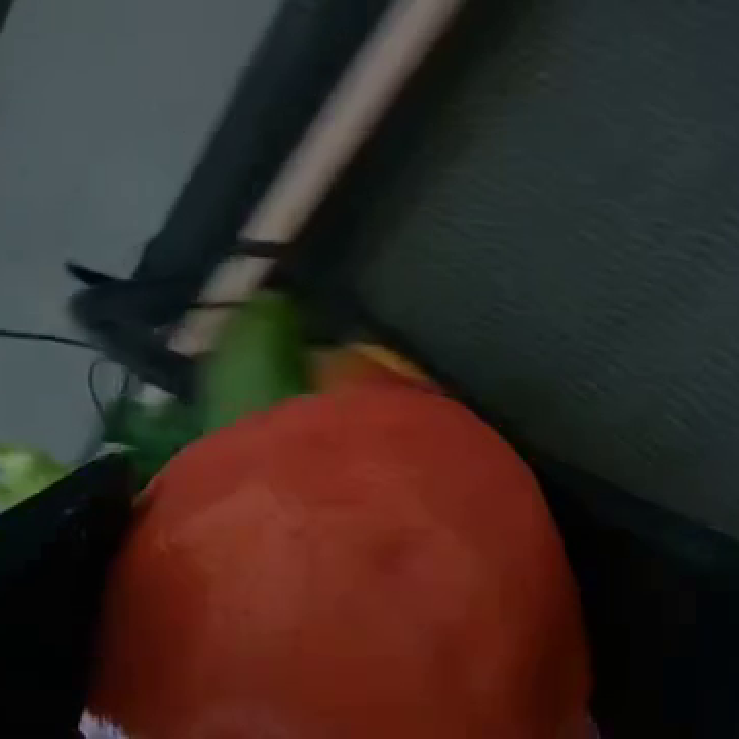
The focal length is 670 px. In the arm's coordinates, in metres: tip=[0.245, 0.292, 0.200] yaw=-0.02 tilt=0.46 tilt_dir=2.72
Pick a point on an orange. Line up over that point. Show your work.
Orange: at (329, 555)
Where the gripper would land: (334, 491)
Error right in the picture ≈ 0.011 m
Error up in the picture ≈ 0.005 m (as if seen from straight overhead; perspective puts the point's pixel below the landing spot)
Picture right, in the arm's axes = (cos(yaw), sin(yaw)) = (cos(-0.02), sin(-0.02)) = (1.000, -0.020)
Picture up, in the arm's axes = (-sin(yaw), cos(yaw)) = (0.020, 1.000)
Move = error right × picture right + error up × picture up = 0.011 × (1.000, -0.020) + 0.005 × (0.020, 1.000) = (0.011, 0.005) m
Goal = tip + move = (0.245, 0.292) + (0.011, 0.005) = (0.256, 0.297) m
Length of the move = √(0.011² + 0.005²) = 0.012 m
Lined up before the move (within 0.02 m)? 0.012 < 0.02, so yes
